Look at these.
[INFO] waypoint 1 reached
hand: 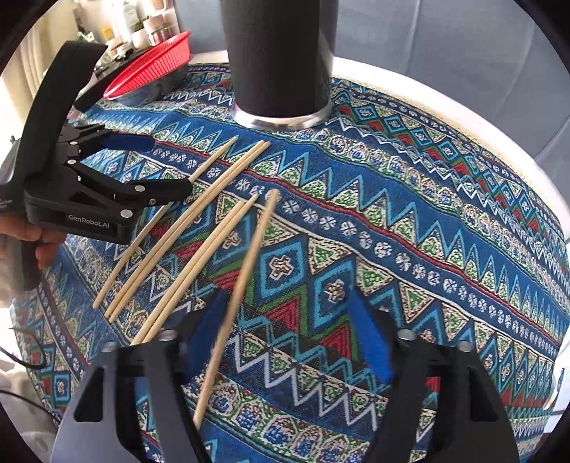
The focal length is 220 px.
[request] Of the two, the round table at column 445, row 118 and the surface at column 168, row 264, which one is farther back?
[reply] the round table at column 445, row 118
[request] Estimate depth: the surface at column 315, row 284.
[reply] 12.9 centimetres
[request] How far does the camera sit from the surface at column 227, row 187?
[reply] 16.4 centimetres
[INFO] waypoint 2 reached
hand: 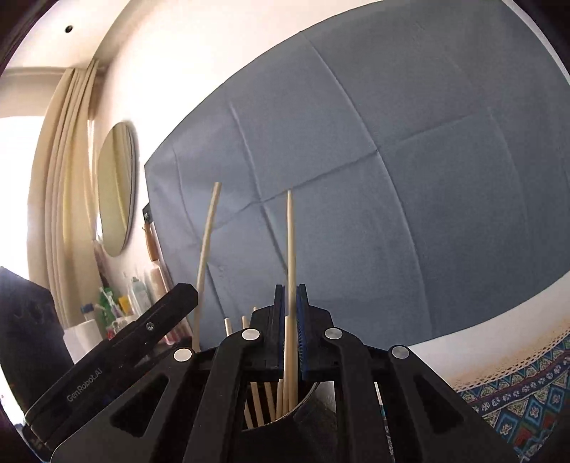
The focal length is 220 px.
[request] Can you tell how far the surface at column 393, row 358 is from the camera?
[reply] 6.3 centimetres
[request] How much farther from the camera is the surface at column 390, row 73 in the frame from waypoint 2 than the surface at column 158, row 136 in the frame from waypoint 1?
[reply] 3.6 centimetres
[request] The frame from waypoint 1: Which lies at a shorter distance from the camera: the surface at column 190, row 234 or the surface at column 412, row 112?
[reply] the surface at column 190, row 234
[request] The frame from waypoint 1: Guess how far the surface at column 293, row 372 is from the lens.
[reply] 10.5 centimetres
